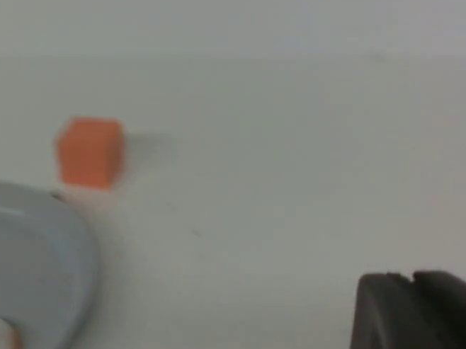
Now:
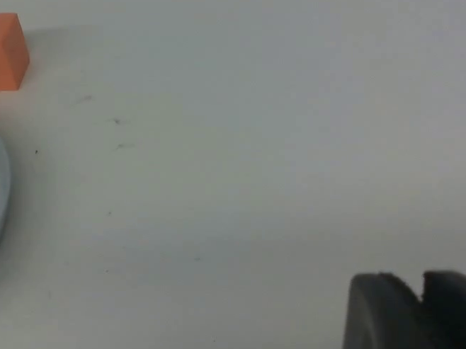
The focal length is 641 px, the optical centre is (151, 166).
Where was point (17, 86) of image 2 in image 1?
[108, 183]
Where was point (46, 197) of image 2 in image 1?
[123, 298]
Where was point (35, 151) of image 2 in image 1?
[118, 250]
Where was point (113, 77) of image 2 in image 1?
[200, 188]
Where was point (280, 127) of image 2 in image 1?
[363, 262]
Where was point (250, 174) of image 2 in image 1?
[328, 306]
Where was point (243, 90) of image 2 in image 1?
[327, 218]
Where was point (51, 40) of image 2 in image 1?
[144, 144]
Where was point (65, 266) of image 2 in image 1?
out of view
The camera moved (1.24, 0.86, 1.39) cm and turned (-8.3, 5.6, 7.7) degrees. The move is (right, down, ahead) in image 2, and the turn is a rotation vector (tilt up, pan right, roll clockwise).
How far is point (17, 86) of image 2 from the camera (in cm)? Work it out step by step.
Match in image 1: (108, 183)
Lens distortion: small
Without the rotation = (108, 183) rotated by (8.3, -5.6, -7.7) degrees = (40, 100)
Parallax in x = 40 - 17 = 23 px
Pixels from centre = 40 - 151 = -111 px
Depth = (focal length × move right - pixels from centre × move ahead) / parallax = (641 × 1.24 - (-111) × 1.39) / 23 = (794.84 - (-154.29)) / 23 = 949.13 / 23 = 41.3 cm
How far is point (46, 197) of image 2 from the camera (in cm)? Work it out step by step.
Match in image 1: (123, 298)
Lens distortion: small
Without the rotation = (123, 298) rotated by (8.3, -5.6, -7.7) degrees = (73, 211)
Parallax in x = 73 - 46 = 27 px
Pixels from centre = 73 - 151 = -78 px
Depth = (focal length × move right - pixels from centre × move ahead) / parallax = (641 × 1.24 - (-78) × 1.39) / 27 = (794.84 - (-108.42)) / 27 = 903.26 / 27 = 33.5 cm
